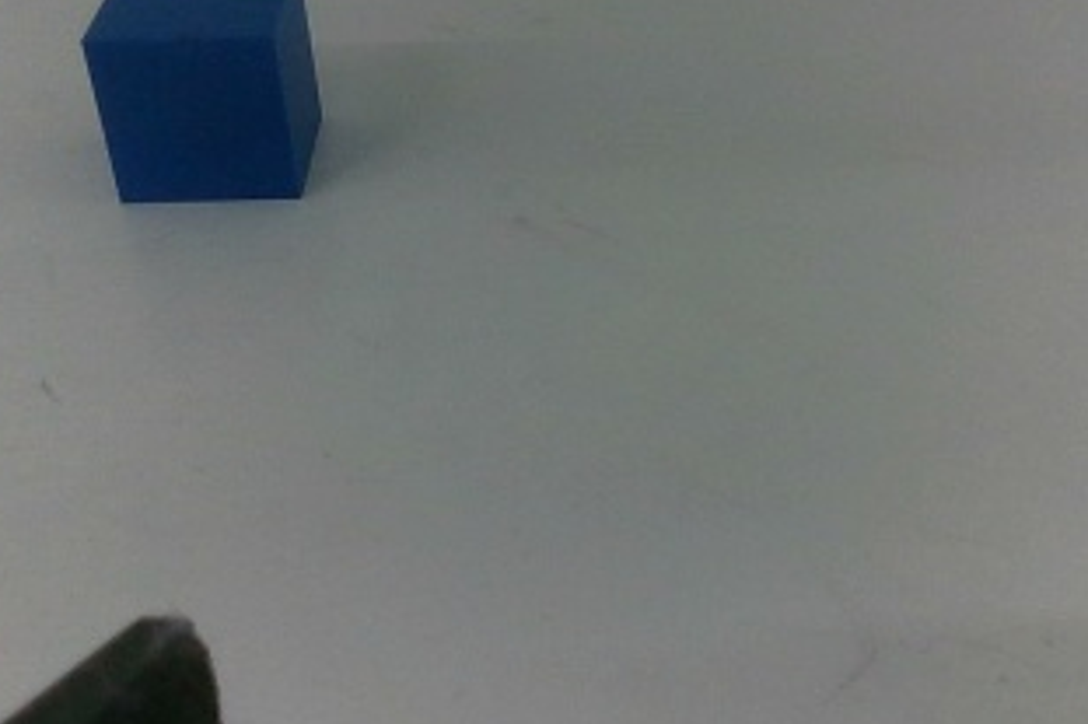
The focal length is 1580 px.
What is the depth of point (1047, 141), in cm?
48.4
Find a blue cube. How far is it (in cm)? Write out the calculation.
Pixel: (194, 43)
Edge pixels: (94, 86), (314, 78)
Size in the image = sqrt((314 - 94)**2 + (86 - 78)**2) = 220 px
Actual size ~ 6.2 cm
Depth = focal length * actual size / size in the image = 1580 * 6.2 / 220 = 44.5 cm
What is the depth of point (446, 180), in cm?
47.1
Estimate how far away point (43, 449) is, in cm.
37.2
